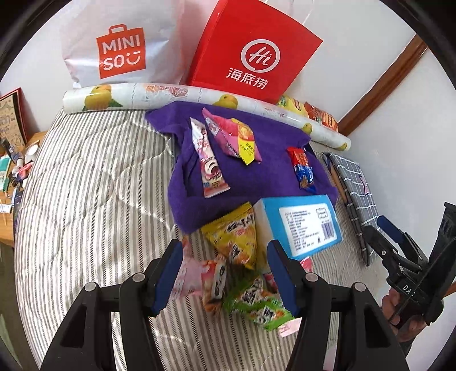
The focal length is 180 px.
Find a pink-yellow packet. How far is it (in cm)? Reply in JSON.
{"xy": [236, 137], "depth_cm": 24.8}
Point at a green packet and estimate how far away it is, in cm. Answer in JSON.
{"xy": [256, 300], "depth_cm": 16.4}
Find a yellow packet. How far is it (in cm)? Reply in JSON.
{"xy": [236, 230], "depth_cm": 19.7}
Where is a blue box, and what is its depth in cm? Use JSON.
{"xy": [304, 222], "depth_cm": 21.8}
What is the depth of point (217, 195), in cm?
25.2
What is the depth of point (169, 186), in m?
0.195
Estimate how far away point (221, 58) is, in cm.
26.7
